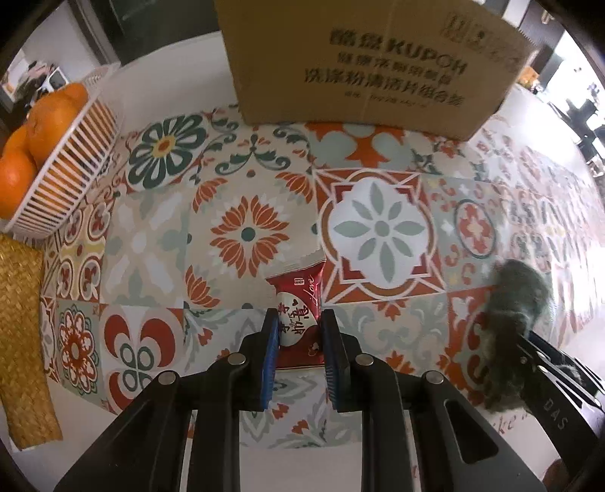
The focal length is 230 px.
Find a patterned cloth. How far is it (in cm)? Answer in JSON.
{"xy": [156, 267], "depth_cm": 14.9}
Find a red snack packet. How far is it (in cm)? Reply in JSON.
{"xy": [297, 286], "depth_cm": 11.3}
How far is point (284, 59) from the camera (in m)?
0.112
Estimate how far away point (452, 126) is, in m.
0.161
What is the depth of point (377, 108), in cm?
15.7
